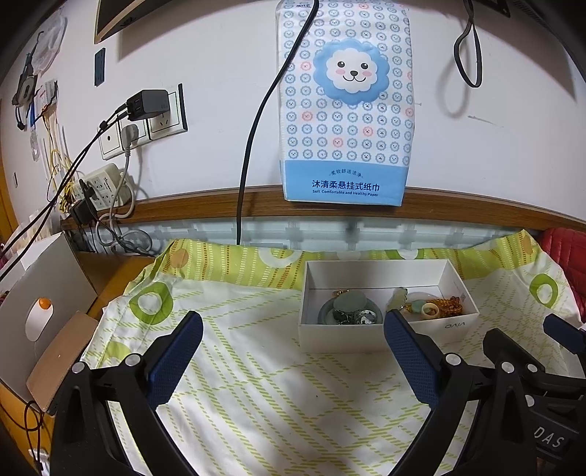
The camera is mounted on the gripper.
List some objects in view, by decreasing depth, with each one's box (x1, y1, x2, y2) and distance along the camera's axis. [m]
1. white wall socket: [99, 83, 188, 160], 0.293 m
2. white cardboard box: [298, 260, 479, 353], 0.264 m
3. black power adapter: [126, 89, 170, 121], 0.232 m
4. hanging tissue pack: [277, 0, 415, 206], 0.193 m

